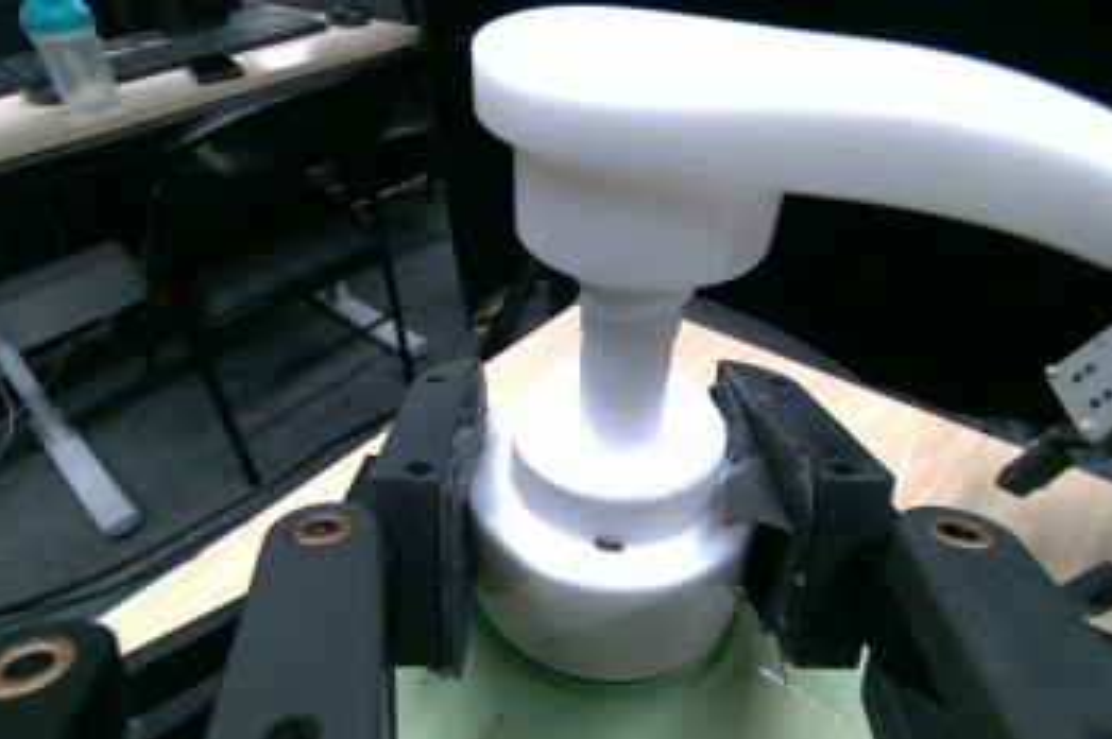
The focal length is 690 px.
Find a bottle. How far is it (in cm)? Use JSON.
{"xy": [78, 71], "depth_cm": 100.7}
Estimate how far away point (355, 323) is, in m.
1.89
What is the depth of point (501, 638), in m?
0.10
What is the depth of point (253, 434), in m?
1.60
